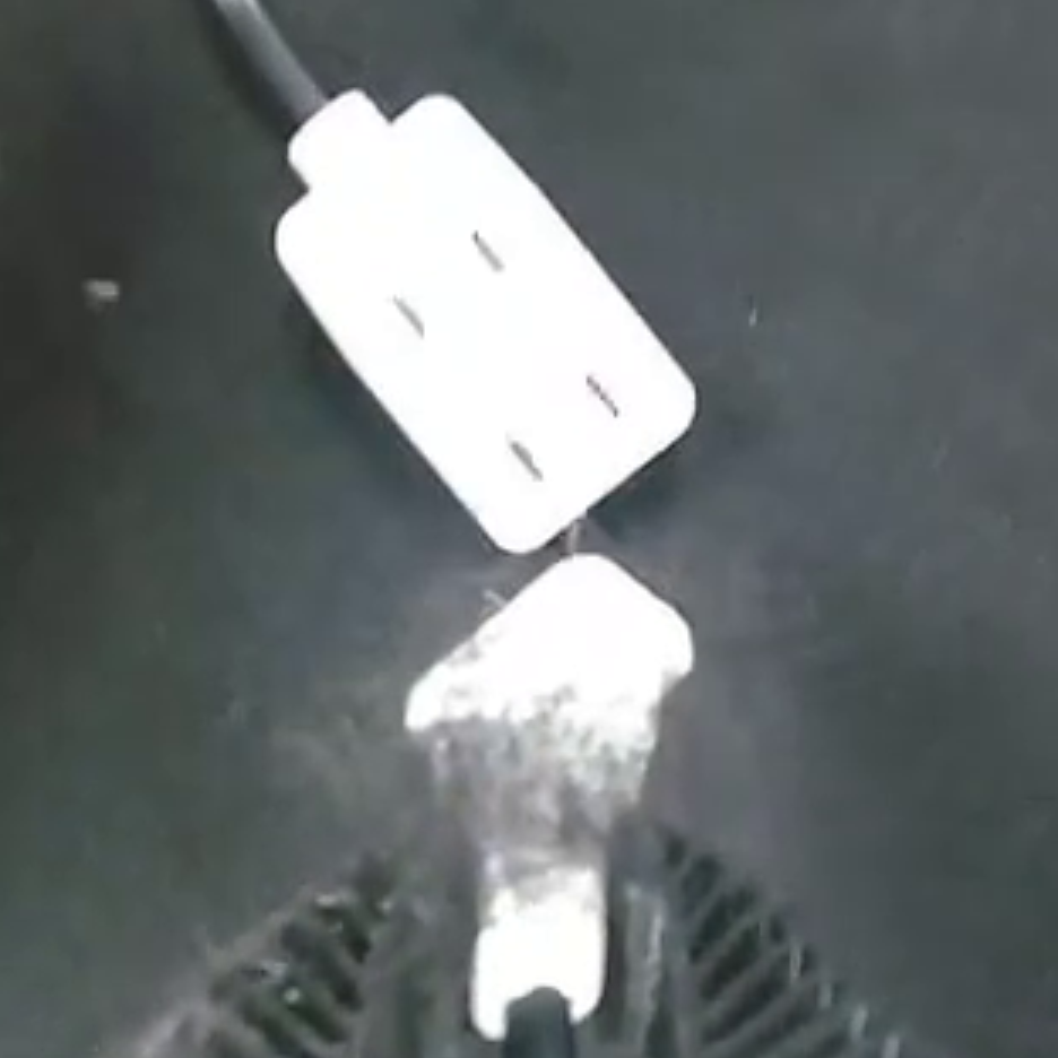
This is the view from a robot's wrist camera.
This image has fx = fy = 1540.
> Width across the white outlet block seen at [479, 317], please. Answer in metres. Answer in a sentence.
To grasp the white outlet block seen at [479, 317], the gripper must open about 0.031 metres.
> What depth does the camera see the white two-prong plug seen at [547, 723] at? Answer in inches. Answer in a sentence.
The white two-prong plug seen at [547, 723] appears at a camera distance of 4.5 inches.
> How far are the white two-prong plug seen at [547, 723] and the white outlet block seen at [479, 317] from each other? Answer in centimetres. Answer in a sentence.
As the crow flies, the white two-prong plug seen at [547, 723] to the white outlet block seen at [479, 317] is 8.6 centimetres.
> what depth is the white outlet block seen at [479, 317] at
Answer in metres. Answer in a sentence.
The white outlet block seen at [479, 317] appears at a camera distance of 0.187 metres.
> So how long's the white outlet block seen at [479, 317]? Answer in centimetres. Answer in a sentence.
The true length of the white outlet block seen at [479, 317], not its pixel size, is 5.8 centimetres.
